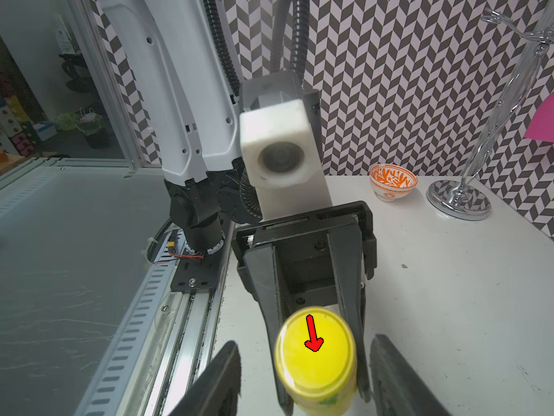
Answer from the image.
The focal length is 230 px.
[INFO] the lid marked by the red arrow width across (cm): 3
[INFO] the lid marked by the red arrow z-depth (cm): 9
